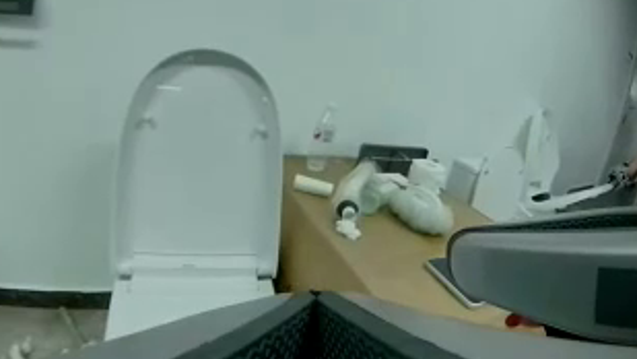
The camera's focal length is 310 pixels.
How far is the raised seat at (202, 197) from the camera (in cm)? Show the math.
True size ≈ 37.0 cm
Opposite edges: (118, 191), (280, 203)
Size in the image = √((280 - 118)² + (203 - 191)²) = 162 px
Depth = focal length · true size / size in the image = 310 · 37.0 / 162 = 70.8 cm
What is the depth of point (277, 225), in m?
0.710
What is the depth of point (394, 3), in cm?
104.9
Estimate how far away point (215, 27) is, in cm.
84.1
